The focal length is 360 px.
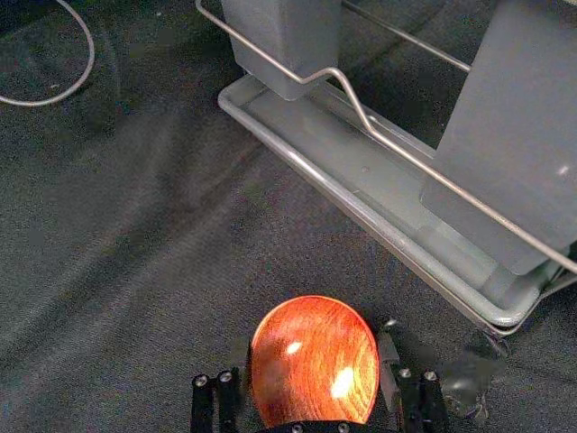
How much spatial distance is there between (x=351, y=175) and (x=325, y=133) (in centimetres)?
4.0

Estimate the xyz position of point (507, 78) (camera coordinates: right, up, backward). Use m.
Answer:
(0.066, 0.042, -0.106)

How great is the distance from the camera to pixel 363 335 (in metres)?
0.155

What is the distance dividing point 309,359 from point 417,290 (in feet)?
0.250

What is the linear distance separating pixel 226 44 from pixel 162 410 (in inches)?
11.18

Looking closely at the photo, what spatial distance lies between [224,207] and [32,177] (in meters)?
0.148

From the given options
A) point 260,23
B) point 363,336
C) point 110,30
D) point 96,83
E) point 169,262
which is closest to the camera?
point 363,336

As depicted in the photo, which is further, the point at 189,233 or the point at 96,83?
the point at 96,83

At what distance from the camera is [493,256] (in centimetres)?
16.3

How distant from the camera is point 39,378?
19.8 cm

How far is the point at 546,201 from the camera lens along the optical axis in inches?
4.90

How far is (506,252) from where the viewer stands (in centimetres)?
15.5

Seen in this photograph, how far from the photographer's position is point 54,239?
23.3 centimetres

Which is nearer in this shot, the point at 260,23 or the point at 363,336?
the point at 363,336

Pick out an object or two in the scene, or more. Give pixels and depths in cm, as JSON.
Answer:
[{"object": "wooden spoon", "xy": [315, 389], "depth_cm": 16.2}]

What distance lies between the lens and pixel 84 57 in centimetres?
30.8

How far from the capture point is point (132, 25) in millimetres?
333

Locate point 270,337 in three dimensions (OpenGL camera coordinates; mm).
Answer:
(-8, -58, -171)
